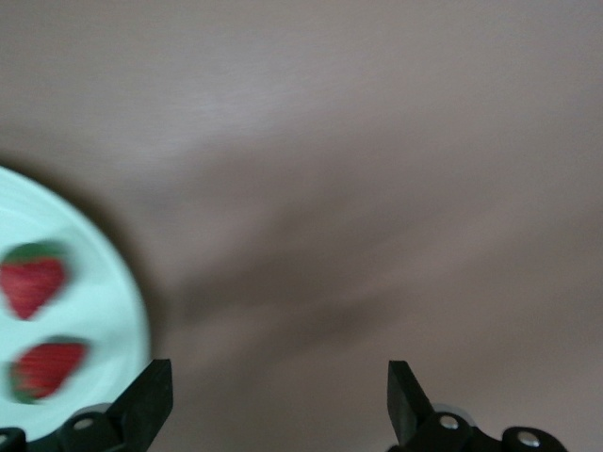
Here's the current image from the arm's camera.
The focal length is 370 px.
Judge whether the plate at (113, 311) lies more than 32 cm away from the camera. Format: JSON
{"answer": false}

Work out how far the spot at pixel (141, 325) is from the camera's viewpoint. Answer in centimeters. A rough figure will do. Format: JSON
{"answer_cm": 21}

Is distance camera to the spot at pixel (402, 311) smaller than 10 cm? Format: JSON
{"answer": false}

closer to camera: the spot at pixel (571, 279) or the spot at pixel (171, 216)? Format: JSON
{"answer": "spot at pixel (171, 216)"}

